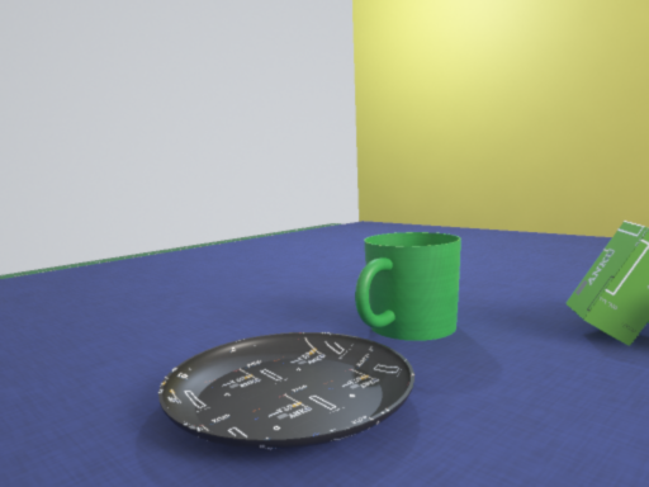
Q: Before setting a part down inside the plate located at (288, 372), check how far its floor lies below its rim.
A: 1.3 centimeters
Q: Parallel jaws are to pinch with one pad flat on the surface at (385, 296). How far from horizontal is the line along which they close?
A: 3°
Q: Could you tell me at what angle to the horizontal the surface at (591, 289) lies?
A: 58°
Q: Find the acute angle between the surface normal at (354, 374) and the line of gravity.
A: 0°
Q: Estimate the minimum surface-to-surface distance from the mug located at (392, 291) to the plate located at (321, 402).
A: 1.6 centimeters
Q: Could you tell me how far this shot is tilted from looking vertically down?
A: 81°
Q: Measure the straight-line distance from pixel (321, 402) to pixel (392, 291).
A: 13.1 centimeters
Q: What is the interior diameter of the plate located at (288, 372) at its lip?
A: 14.7 centimeters
